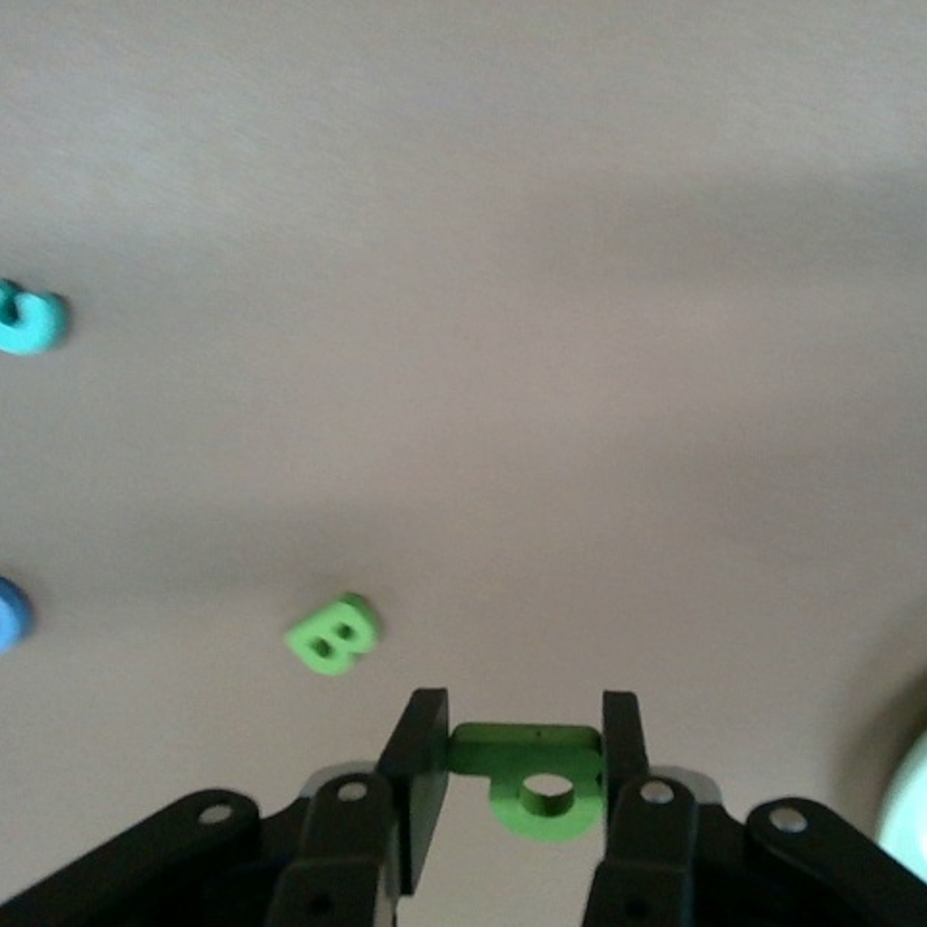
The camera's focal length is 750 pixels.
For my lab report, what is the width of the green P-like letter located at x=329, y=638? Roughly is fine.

Around 3 cm across.

